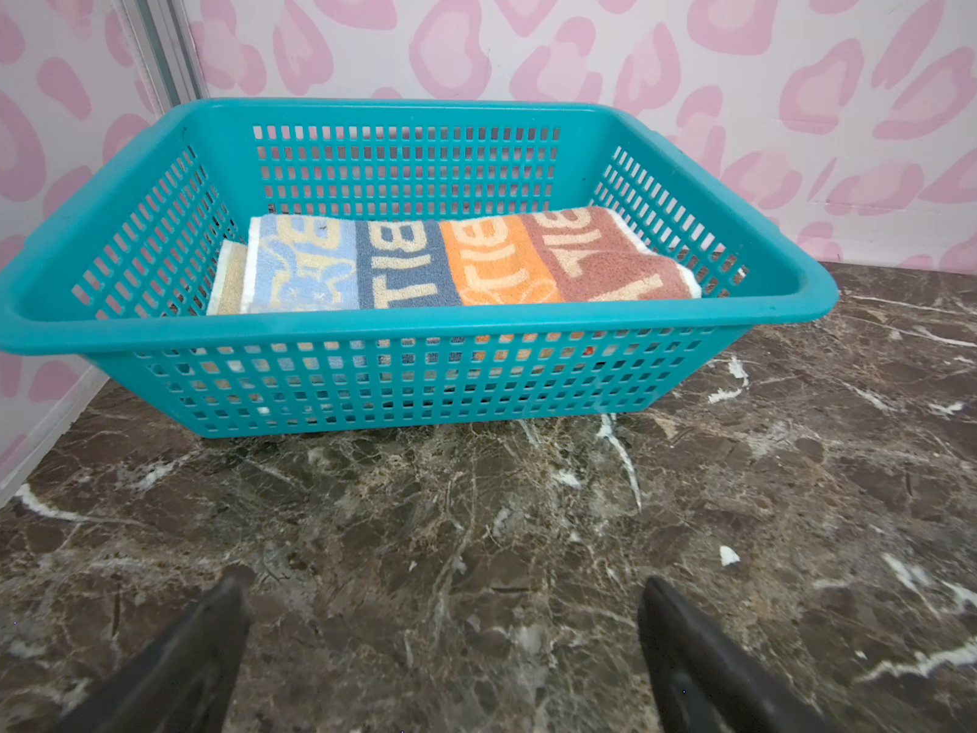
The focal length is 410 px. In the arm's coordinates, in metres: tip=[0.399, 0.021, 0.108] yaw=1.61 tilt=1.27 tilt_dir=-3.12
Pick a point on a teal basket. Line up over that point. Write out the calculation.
Teal basket: at (101, 291)
Spot straight below the gripper: (422, 695)
Offset right in the picture ≈ -0.157 m
Offset up in the picture ≈ 0.134 m
Picture right, in the arm's axes = (cos(yaw), sin(yaw)) = (cos(1.61), sin(1.61)) = (-0.039, 0.999)
Picture up, in the arm's axes = (-sin(yaw), cos(yaw)) = (-0.999, -0.039)
Move = offset right × picture right + offset up × picture up = -0.157 × (-0.039, 0.999) + 0.134 × (-0.999, -0.039) = (-0.128, -0.162) m
New position = tip + move = (0.399, 0.021) + (-0.128, -0.162) = (0.271, -0.141) m
Length of the move = √((-0.128)² + (-0.162)²) = 0.206 m
Already lined up (within 0.02 m)? 0.206 ≥ 0.02, so no
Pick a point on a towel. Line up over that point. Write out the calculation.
Towel: at (570, 255)
Spot straight below the gripper: (422, 695)
Offset right in the picture ≈ 0.093 m
Offset up in the picture ≈ 0.208 m
Picture right, in the arm's axes = (cos(yaw), sin(yaw)) = (cos(1.61), sin(1.61)) = (-0.039, 0.999)
Picture up, in the arm's axes = (-sin(yaw), cos(yaw)) = (-0.999, -0.039)
Move = offset right × picture right + offset up × picture up = 0.093 × (-0.039, 0.999) + 0.208 × (-0.999, -0.039) = (-0.211, 0.085) m
New position = tip + move = (0.399, 0.021) + (-0.211, 0.085) = (0.188, 0.106) m
Length of the move = √((-0.211)² + 0.085²) = 0.227 m
Already lined up (within 0.02 m)? 0.227 ≥ 0.02, so no
